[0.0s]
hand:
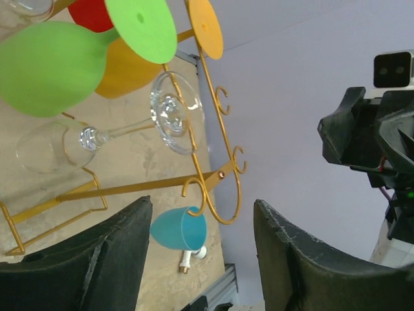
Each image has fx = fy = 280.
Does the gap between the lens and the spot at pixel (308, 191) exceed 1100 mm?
No
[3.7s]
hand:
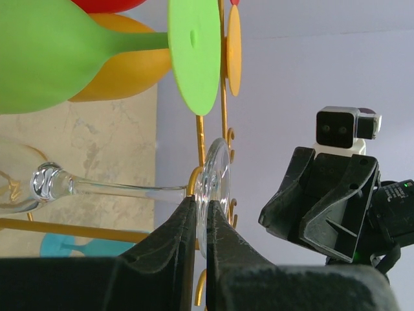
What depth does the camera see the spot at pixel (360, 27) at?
Approximately 727 mm
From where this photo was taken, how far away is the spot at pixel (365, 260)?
Approximately 320 mm
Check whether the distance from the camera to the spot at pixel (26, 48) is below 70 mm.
No
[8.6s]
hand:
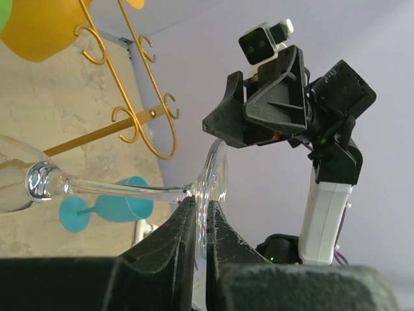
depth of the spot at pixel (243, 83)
Approximately 361 mm
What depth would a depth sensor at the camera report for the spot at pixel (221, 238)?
Approximately 89 mm
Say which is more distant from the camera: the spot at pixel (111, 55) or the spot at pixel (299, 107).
The spot at pixel (111, 55)
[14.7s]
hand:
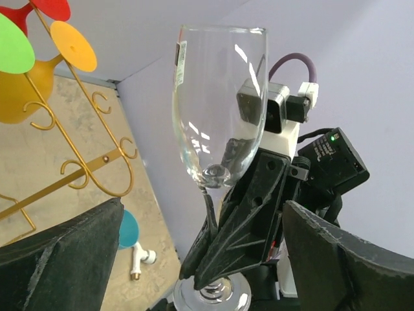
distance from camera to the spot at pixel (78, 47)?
Approximately 407 mm
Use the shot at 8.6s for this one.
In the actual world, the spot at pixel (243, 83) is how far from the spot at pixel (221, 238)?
Approximately 300 mm
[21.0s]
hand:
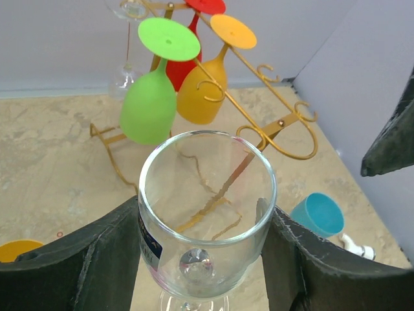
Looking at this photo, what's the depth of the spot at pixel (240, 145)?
Approximately 122 mm
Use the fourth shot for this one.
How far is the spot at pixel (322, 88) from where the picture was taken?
Approximately 798 mm
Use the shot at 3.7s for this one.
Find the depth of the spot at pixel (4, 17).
Approximately 136 mm
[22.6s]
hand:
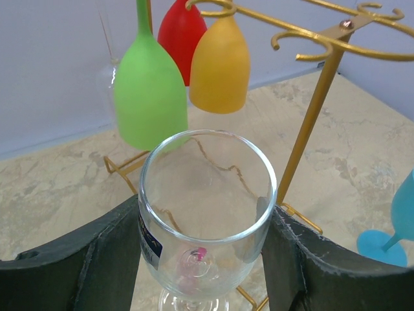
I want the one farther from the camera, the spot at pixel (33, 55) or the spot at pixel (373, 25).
The spot at pixel (373, 25)
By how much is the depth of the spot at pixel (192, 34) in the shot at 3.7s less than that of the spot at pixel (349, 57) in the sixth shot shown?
698 mm
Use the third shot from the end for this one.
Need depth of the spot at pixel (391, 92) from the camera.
Approximately 725 mm
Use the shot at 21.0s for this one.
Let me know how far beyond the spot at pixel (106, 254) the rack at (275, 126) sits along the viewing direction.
Approximately 228 mm
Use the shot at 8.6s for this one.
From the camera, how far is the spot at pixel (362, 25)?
Approximately 740 mm
